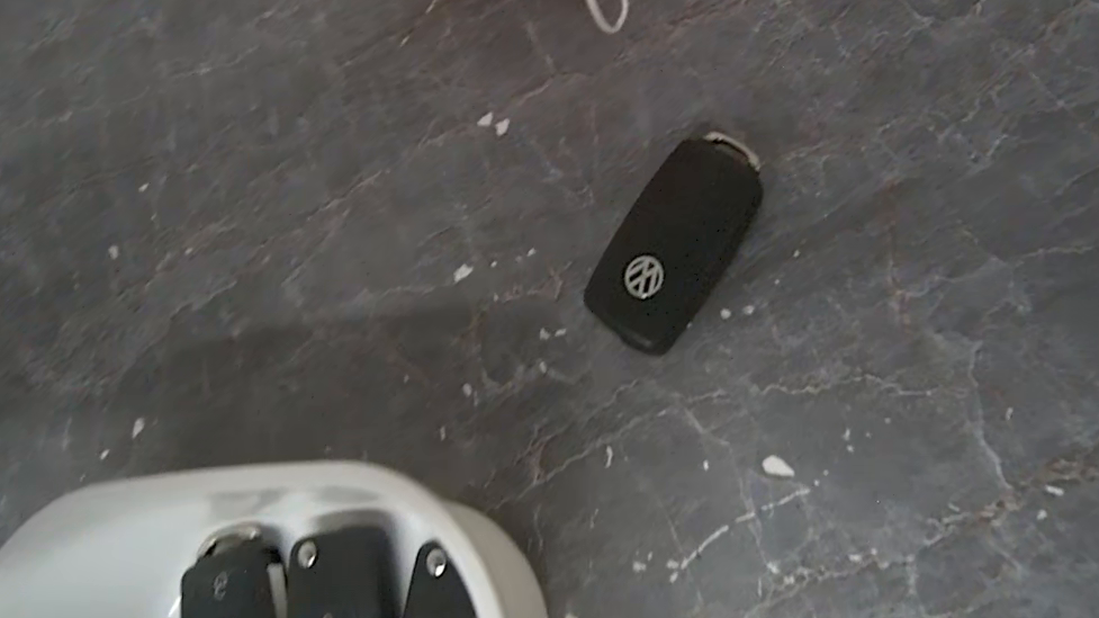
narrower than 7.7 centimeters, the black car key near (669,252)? yep
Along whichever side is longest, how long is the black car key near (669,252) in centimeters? 6.9
